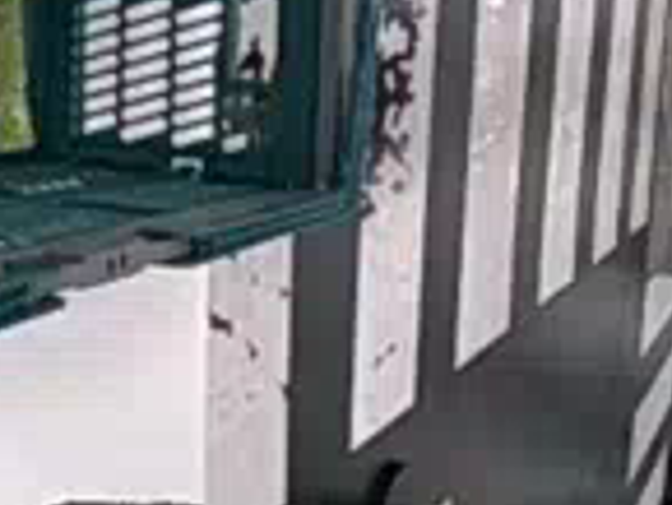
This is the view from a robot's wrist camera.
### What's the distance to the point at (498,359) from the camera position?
Around 374 cm.

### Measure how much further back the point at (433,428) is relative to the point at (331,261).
Around 78 cm.

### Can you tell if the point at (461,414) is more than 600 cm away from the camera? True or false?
False.

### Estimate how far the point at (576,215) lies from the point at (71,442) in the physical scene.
Around 419 cm.

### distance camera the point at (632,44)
Around 510 cm.

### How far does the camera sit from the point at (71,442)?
Around 57 cm.

